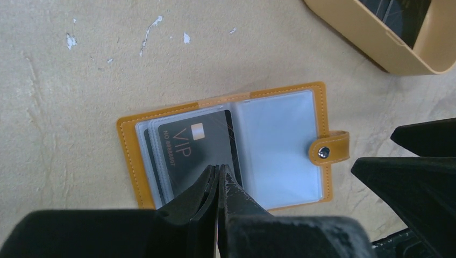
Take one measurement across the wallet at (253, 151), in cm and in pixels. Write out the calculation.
Physical size ≈ 16.5 cm
Opposite edges: (128, 170), (348, 137)
Apparent size = √((348 - 128)² + (170 - 137)²) = 222 px
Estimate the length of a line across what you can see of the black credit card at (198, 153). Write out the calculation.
Physical size ≈ 5.2 cm
Opposite edges: (165, 160), (235, 146)
Apparent size = √((235 - 165)² + (160 - 146)²) = 71 px
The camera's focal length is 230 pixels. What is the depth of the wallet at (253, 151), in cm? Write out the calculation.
Distance = focal length × physical size / apparent size = 230 × 16.5 / 222 = 17.1 cm
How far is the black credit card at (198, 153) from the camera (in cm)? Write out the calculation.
Distance = focal length × physical size / apparent size = 230 × 5.2 / 71 = 16.8 cm
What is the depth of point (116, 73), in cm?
15.0
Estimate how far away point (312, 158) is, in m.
0.174
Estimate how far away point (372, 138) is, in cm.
25.7
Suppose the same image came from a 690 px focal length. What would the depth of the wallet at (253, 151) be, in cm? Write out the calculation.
Distance = focal length × physical size / apparent size = 690 × 16.5 / 222 = 51.3 cm
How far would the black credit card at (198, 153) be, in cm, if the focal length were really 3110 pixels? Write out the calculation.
Distance = focal length × physical size / apparent size = 3110 × 5.2 / 71 = 227.8 cm
